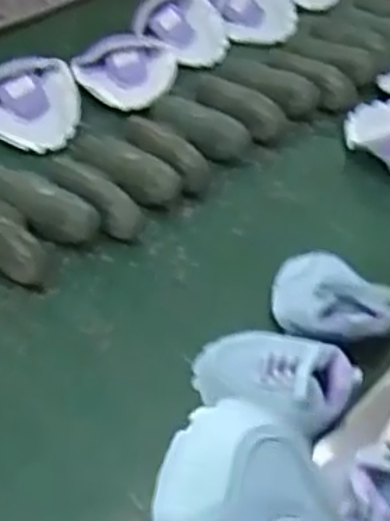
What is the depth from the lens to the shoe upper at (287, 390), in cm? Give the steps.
Edges: (200, 352), (349, 400)
True size across the line of sight ≈ 15.8 cm
Apparent size = √((349 - 200)² + (400 - 352)²) = 157 px
Focal length ≈ 820 px
Distance = focal length · true size / apparent size = 820 · 15.8 / 157 = 82.5 cm
